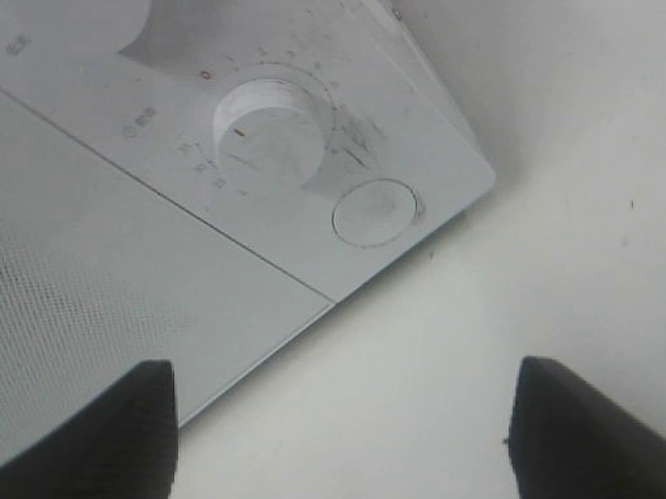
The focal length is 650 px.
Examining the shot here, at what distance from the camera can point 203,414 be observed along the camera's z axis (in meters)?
0.358

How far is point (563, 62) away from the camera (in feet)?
1.000

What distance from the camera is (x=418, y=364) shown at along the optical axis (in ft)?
0.902

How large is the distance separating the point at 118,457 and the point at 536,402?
65 mm

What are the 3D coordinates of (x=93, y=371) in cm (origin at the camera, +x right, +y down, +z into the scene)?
(-10.7, 5.4, 29.7)

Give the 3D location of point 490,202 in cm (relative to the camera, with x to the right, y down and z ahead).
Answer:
(7.1, -2.1, 29.1)

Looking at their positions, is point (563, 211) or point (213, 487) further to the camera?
point (213, 487)

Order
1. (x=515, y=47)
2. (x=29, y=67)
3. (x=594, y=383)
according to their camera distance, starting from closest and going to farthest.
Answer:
(x=29, y=67)
(x=594, y=383)
(x=515, y=47)

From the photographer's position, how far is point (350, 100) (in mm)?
228

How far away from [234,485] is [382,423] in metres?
0.089

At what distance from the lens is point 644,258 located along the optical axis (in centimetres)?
23.1

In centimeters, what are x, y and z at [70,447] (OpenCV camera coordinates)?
(-3.4, 2.6, 8.6)

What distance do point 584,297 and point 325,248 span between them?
10.2 centimetres

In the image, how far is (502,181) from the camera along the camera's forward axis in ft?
0.959

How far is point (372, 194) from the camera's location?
0.259 meters

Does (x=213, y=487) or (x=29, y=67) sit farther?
(x=213, y=487)

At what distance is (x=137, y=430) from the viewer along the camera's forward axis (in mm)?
100

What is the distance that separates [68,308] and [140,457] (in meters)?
0.186

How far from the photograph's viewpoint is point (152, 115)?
218 mm

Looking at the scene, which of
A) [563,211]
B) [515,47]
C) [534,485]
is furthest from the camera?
[515,47]

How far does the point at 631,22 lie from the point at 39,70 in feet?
0.797

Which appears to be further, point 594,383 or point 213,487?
point 213,487

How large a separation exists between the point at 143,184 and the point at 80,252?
0.040m
